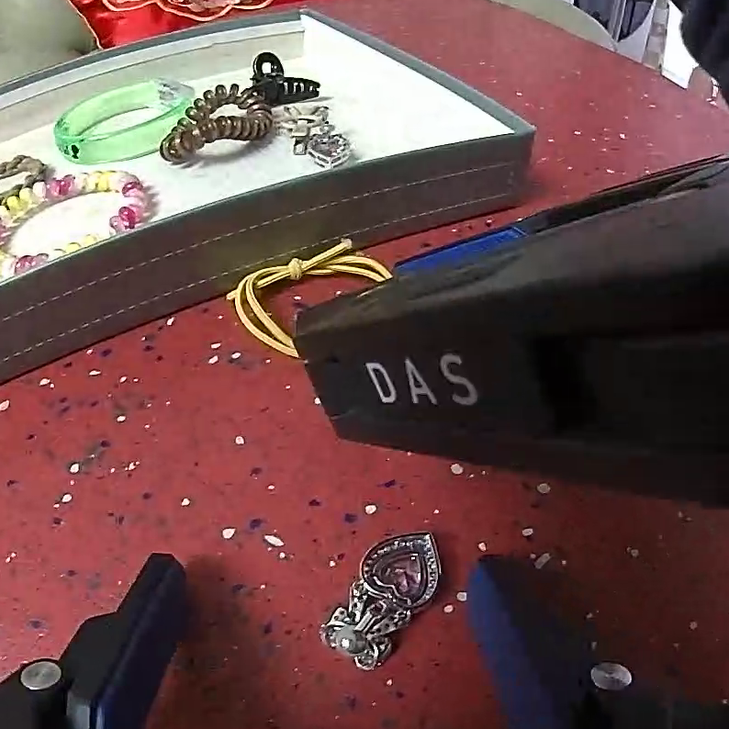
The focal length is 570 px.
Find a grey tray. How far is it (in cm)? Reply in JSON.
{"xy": [137, 303], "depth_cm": 16.5}
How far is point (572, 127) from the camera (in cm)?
27.0
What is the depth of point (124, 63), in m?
0.271
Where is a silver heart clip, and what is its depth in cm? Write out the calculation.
Pixel: (386, 600)
Edge pixels: (358, 573), (414, 615)
Apparent span = sqrt((414 - 358)^2 + (615 - 573)^2) = 70 px
Physical span: about 1.6 cm
Distance from the camera = focal length * physical span / apparent span = 570 * 1.6 / 70 = 13.0 cm
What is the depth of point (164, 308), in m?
0.172
